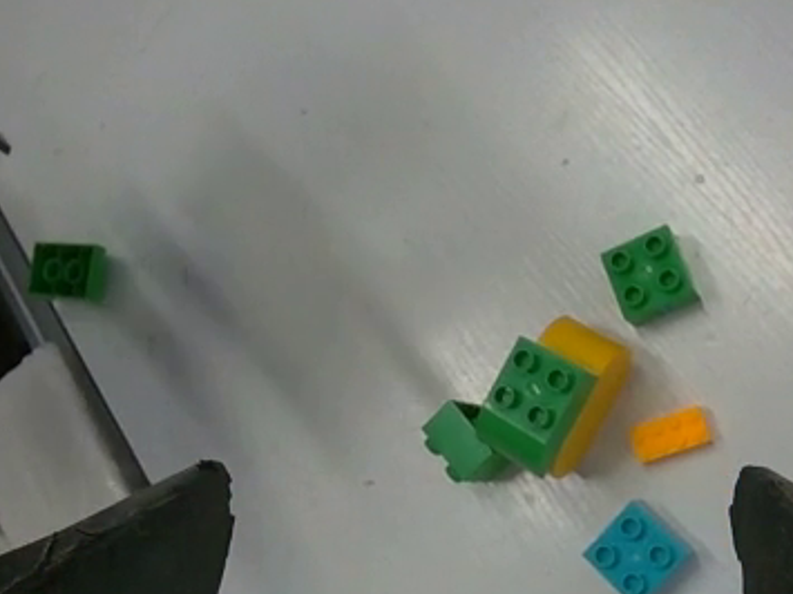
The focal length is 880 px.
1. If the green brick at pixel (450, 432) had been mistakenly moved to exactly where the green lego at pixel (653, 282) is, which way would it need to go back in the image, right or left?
Left
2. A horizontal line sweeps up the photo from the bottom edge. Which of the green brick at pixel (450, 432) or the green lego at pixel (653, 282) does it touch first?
The green brick
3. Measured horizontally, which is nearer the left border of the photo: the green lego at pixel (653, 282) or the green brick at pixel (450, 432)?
The green brick
